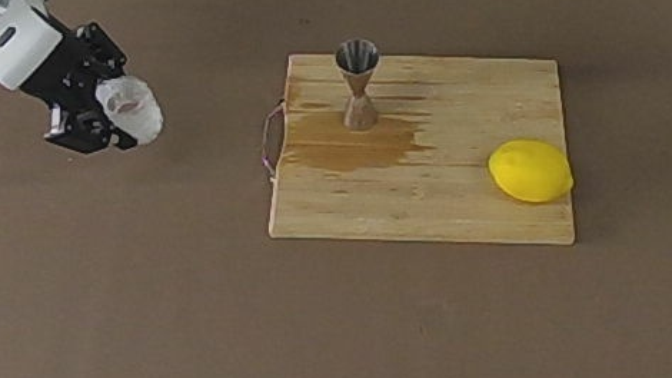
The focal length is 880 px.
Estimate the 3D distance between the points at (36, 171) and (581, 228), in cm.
61.4
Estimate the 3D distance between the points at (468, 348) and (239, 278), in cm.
24.9
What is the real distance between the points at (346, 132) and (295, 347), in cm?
25.0
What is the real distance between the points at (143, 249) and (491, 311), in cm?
37.6
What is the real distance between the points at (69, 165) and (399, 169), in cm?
37.6
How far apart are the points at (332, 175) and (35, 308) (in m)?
0.34
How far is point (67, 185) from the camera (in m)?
0.99
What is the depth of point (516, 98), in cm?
104.4
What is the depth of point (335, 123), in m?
1.02
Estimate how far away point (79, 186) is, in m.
0.99
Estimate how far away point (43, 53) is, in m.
0.75
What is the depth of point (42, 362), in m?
0.87
